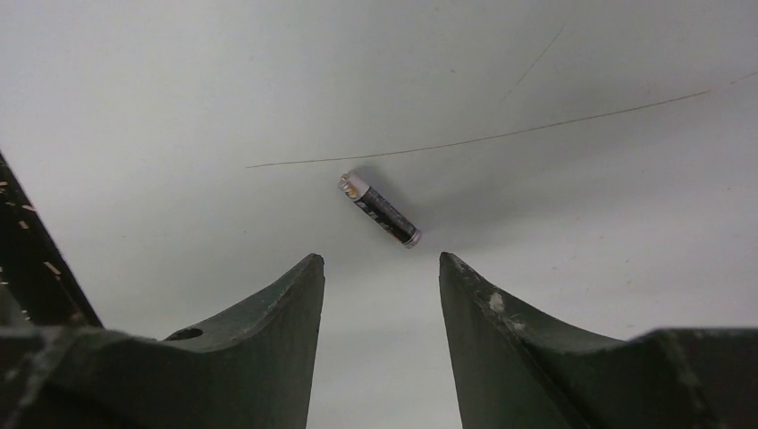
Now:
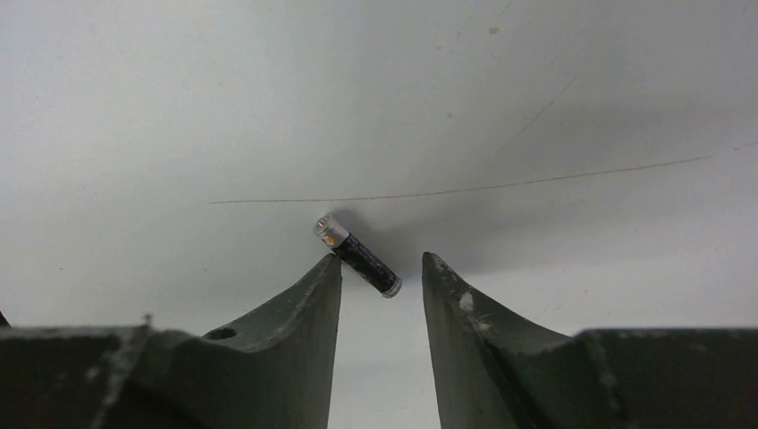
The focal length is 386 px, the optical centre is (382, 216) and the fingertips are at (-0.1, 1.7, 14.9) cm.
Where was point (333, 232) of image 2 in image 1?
[355, 186]
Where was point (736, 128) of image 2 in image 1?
[730, 62]
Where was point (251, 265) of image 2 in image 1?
[284, 224]
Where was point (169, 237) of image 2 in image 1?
[212, 201]
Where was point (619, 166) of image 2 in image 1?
[619, 108]
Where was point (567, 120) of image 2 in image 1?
[562, 66]
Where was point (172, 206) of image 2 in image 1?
[214, 172]
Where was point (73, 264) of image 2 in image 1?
[135, 231]
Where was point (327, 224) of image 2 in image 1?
[349, 179]
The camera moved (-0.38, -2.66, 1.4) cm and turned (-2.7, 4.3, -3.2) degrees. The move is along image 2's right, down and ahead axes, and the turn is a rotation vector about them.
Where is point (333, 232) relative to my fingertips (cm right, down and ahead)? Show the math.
Match in image 1: (355, 186)
Lens distortion: small
With the camera's turn undone = (355, 186) rotated by (2.7, -4.3, 3.2) degrees = (328, 165)
Disparity in y = 165 - 232 = -67 px
Pixels from centre = 165 - 216 = -51 px
Depth = (focal length * move down - pixels from centre * move ahead) / disparity = (386 * (-2.66) - (-51) * 1.4) / (-67) = (-1026.76 - (-71.4)) / (-67) = -955.36 / (-67) = 14.3 cm
Right of the camera = (x - centre x) * depth / focal length = (333 - 382) * 14.3 / 386 = -1.8 cm
Down from the camera = (y - centre y) * depth / focal length = (232 - 216) * 14.3 / 386 = 0.6 cm
From the fingertips = (right, down, depth) - fingertips = (-1.8, 0.6, 14.3) - (-0.1, 1.7, 14.9) = (-1.7, -1.1, -0.6) cm
Is that point where the fingertips would close? maybe
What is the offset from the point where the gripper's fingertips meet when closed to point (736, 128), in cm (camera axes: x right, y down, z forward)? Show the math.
Match in image 1: (730, 62)
Lens distortion: small
With the camera's turn undone = (730, 62) rotated by (2.7, -4.3, 3.2) degrees = (694, 69)
Disparity in y = 69 - 128 = -59 px
Pixels from centre = 69 - 216 = -147 px
Depth = (focal length * move down - pixels from centre * move ahead) / disparity = (386 * (-2.66) - (-147) * 1.4) / (-59) = (-1026.76 - (-205.8)) / (-59) = -820.96 / (-59) = 13.9 cm
Right of the camera ~ 12.9 cm
Down from the camera ~ -3.2 cm
From the fingertips = (right, down, depth) - fingertips = (12.9, -3.2, 13.9) - (-0.1, 1.7, 14.9) = (13.0, -4.9, -1.0) cm
Is that point where the fingertips would close? no
